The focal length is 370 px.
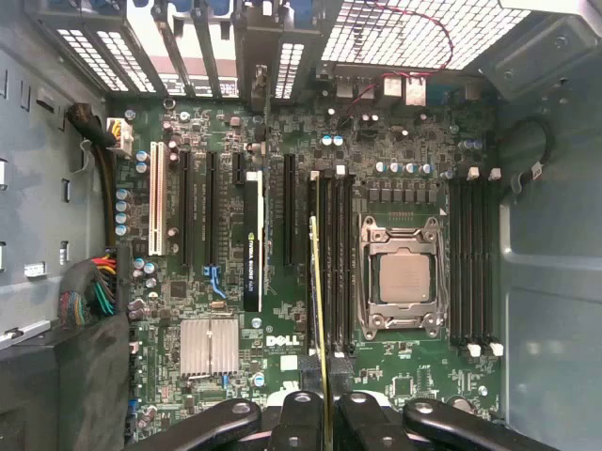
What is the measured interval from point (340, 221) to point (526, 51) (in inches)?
6.84

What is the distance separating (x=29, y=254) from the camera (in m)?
0.194

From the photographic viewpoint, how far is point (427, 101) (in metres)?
0.323

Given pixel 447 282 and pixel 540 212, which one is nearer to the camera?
pixel 540 212

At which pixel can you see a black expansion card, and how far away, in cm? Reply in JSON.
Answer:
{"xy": [252, 244], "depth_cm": 23.3}

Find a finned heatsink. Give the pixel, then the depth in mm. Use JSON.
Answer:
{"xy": [209, 345], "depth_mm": 287}

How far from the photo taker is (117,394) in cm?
24.3

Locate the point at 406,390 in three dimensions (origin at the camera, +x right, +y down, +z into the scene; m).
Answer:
(0.091, 0.136, 0.315)

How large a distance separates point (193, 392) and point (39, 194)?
18.4 centimetres

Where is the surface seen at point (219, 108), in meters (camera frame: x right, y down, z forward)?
(-0.065, -0.100, 0.303)

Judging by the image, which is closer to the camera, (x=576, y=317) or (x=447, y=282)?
(x=576, y=317)

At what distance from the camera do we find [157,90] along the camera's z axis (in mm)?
282

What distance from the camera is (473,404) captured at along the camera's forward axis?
12.68 inches

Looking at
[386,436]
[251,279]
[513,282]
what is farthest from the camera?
[513,282]

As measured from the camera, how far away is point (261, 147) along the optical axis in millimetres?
235

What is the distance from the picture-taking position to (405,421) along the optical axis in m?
0.105

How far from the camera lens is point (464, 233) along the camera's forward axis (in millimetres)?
322

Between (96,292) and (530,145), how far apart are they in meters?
0.343
